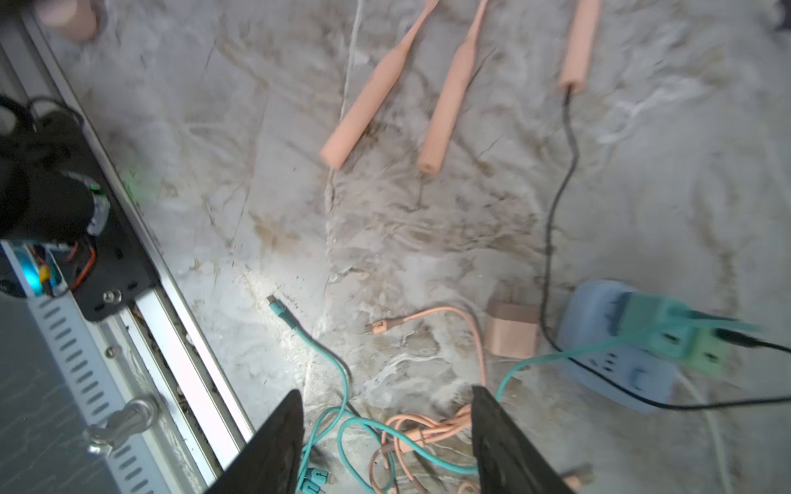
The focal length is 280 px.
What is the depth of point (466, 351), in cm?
27.8
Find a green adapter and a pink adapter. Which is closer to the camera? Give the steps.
Green adapter: at (658, 325), depth: about 21.4 cm
Pink adapter: at (511, 332), depth: about 25.6 cm
Depths: 21.4 < 25.6
Closer to the camera: green adapter
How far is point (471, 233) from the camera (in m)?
0.289
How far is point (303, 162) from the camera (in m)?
0.292
